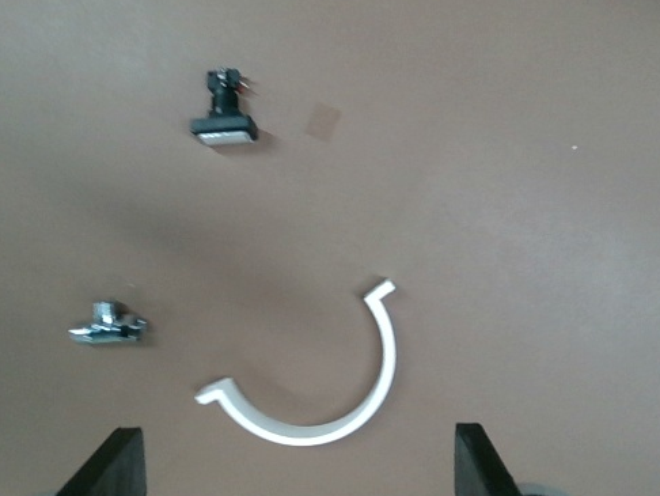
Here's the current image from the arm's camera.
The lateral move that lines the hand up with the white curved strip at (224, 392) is 0.086 m to the left.
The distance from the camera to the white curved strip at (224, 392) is 0.456 m.
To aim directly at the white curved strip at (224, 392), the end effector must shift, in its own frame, down.
